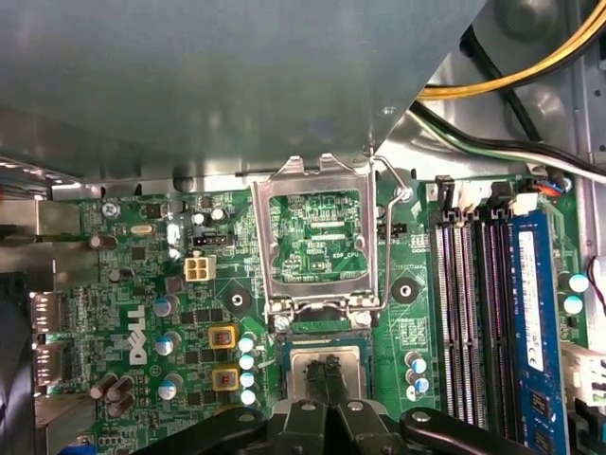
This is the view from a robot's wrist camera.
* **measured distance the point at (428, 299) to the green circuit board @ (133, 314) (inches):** 5.3
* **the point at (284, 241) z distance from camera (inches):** 6.7
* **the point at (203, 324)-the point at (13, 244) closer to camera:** point at (13, 244)
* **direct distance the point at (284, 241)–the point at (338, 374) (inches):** 2.4
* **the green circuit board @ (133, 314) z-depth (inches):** 6.7
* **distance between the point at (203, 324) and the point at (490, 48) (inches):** 7.6
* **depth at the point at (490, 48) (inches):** 7.2
